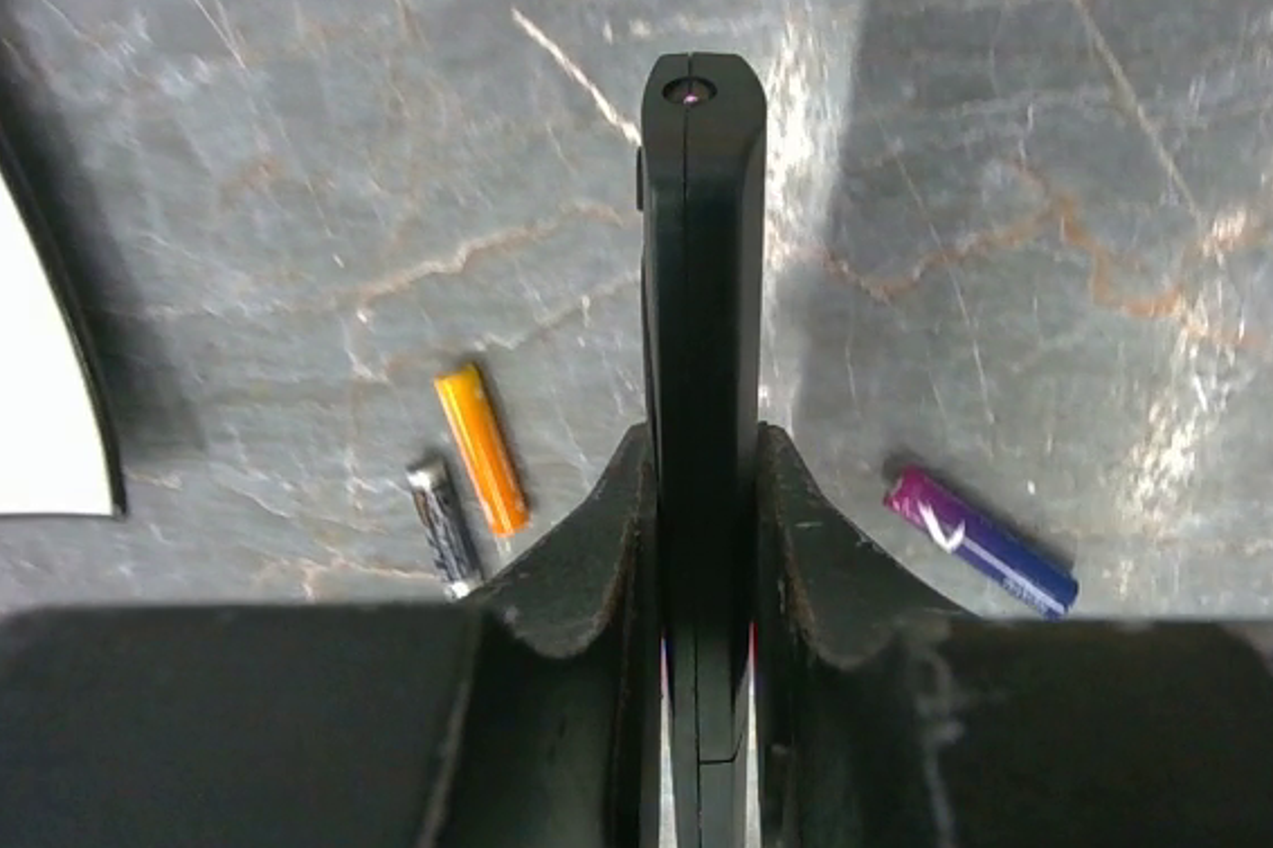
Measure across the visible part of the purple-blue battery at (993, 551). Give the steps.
True span ≈ 4.3 cm
Endpoints: (893, 482), (1069, 604)
Span in the image = sqrt((1069 - 893)^2 + (604 - 482)^2) = 214 px
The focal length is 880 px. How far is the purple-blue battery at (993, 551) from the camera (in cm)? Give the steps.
Depth = focal length * true span / span in the image = 880 * 4.3 / 214 = 17.7 cm
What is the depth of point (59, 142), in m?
0.231
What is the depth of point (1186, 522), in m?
0.175
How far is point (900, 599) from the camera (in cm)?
7.9
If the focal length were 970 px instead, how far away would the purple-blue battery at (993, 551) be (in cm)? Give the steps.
Depth = focal length * true span / span in the image = 970 * 4.3 / 214 = 19.5 cm
